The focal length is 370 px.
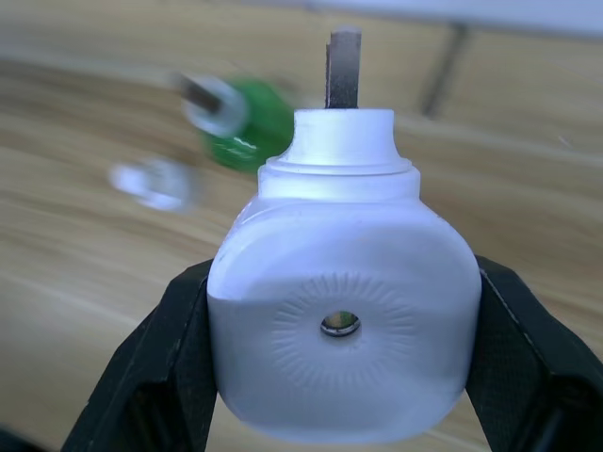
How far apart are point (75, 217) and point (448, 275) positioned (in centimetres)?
22.0

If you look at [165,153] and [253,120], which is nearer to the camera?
[253,120]

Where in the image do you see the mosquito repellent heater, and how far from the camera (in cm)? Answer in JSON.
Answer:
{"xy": [339, 330], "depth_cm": 7.9}

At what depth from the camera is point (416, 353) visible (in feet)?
0.253

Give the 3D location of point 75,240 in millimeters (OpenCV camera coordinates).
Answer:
(-136, 9, 218)

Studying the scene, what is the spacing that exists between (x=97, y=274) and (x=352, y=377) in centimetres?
19.0

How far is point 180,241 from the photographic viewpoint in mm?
202

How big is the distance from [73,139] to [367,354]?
22.0cm

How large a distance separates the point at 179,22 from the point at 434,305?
0.208 metres

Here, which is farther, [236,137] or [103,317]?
[103,317]

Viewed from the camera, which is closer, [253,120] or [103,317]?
[253,120]

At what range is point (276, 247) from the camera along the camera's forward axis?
0.234 feet

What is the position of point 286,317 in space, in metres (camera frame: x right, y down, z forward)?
(-0.003, 0.019, 0.075)

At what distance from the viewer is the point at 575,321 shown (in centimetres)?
15.9

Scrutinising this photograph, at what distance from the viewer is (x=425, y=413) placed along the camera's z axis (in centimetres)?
8.1

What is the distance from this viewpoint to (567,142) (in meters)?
0.162

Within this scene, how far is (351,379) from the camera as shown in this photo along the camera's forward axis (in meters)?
0.080

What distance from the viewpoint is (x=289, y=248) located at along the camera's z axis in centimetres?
7.1
